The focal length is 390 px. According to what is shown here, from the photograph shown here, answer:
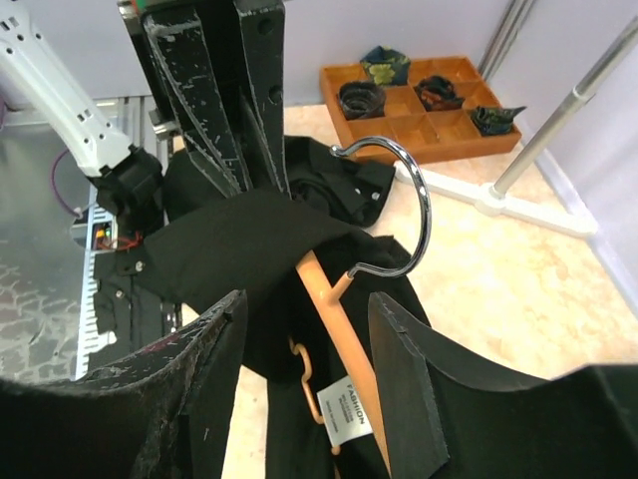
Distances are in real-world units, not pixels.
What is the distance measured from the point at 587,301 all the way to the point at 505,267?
0.140 m

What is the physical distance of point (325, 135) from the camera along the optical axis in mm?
781

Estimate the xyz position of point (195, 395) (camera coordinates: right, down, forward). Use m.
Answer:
(-0.026, 0.032, 0.082)

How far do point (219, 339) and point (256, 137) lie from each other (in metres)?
0.137

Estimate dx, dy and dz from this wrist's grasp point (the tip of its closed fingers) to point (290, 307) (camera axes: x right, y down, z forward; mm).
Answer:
(-12, 17, 72)

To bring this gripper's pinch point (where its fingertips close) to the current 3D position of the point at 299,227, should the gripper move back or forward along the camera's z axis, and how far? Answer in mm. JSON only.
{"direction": "forward", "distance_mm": 39}

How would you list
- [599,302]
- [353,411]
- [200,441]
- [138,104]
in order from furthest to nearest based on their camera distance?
1. [138,104]
2. [599,302]
3. [353,411]
4. [200,441]

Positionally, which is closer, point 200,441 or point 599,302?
point 200,441

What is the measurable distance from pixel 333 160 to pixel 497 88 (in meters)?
0.536

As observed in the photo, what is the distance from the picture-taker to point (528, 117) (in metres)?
0.842

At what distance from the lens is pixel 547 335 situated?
59.8 cm

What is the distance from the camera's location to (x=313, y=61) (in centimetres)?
81.4

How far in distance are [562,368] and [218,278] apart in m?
0.589

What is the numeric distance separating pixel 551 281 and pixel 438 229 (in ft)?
0.675

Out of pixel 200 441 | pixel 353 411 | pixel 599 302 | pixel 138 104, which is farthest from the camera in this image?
pixel 138 104

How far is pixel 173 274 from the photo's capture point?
0.629ft

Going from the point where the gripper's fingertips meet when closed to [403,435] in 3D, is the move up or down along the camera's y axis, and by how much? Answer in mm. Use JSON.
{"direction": "down", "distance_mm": 27}

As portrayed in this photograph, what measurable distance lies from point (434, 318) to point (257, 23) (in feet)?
1.696

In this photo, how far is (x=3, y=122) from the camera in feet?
2.335

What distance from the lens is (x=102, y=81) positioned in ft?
2.459

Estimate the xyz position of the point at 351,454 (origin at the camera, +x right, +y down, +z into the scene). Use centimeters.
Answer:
(1.5, 10.0, 18.4)

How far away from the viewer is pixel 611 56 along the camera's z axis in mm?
445

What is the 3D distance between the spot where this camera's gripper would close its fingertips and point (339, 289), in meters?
0.022

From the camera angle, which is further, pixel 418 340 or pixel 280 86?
pixel 280 86

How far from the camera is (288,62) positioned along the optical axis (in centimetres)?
80.2

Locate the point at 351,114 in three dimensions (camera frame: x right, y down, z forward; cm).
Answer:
(6.2, -24.6, 74.7)

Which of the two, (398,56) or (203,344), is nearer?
(203,344)
